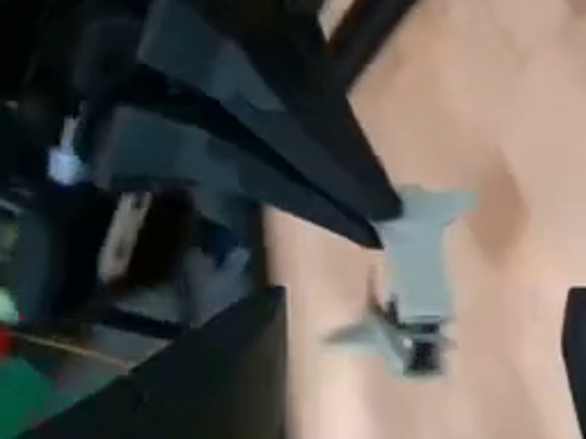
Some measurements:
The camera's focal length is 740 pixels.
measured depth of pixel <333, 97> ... 0.198 meters.
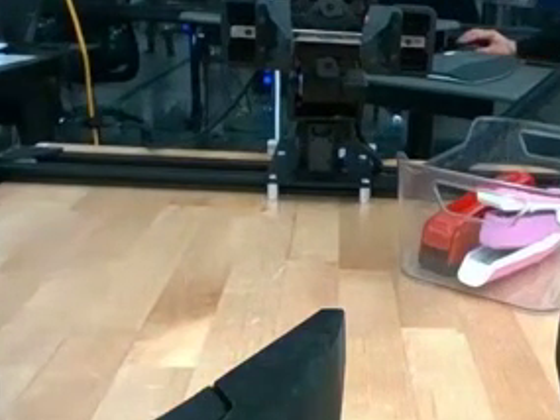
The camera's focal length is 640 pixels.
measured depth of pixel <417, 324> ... 0.475 meters.
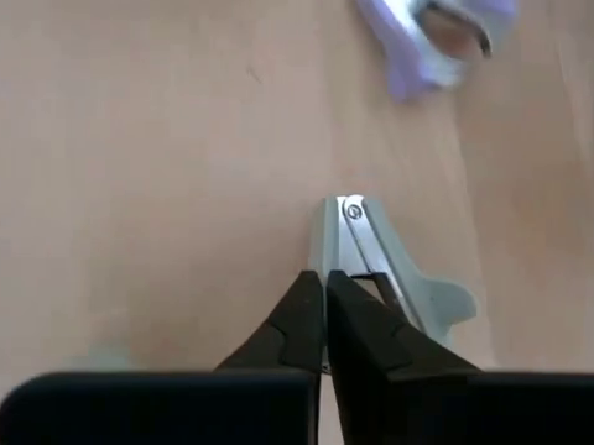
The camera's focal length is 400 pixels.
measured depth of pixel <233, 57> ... 0.141 meters.
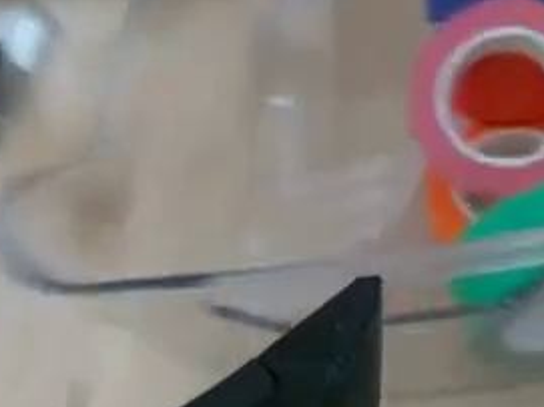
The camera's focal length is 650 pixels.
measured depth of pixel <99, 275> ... 0.282 meters.
